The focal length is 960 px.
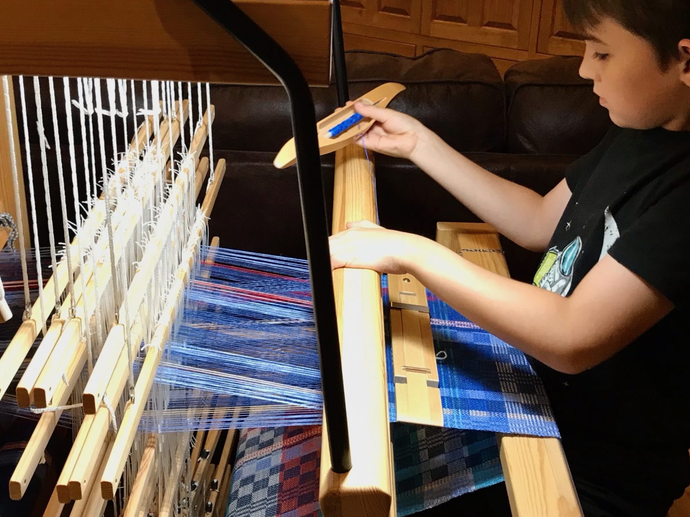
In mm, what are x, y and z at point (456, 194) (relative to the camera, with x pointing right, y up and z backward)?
(178, 102, -1541)

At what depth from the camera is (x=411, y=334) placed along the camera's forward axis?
123cm

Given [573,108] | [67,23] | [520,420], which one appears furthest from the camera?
[573,108]

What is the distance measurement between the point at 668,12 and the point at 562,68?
0.74m

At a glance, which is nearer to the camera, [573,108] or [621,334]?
[621,334]

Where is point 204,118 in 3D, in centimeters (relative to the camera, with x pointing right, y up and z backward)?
(-20, 20, -138)

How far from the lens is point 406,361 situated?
3.82ft

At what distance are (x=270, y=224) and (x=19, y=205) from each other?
87 centimetres

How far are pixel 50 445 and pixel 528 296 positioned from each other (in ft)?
3.15

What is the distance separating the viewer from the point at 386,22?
4512mm

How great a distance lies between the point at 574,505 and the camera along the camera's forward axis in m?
0.98

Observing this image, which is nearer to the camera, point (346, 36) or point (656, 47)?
point (656, 47)

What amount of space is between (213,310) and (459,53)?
843 millimetres

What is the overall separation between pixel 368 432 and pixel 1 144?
82 centimetres

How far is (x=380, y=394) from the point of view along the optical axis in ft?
2.93

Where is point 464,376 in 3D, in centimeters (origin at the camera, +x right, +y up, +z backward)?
(14, -14, -117)

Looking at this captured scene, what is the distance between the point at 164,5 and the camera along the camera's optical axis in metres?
0.61

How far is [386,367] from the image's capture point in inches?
41.0

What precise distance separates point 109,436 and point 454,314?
494 millimetres

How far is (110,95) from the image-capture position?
40.2 inches

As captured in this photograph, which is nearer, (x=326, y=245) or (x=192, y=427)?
(x=326, y=245)

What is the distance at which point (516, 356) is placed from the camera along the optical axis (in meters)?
1.24

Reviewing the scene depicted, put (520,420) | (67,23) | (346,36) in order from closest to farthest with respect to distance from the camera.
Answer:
1. (67,23)
2. (520,420)
3. (346,36)
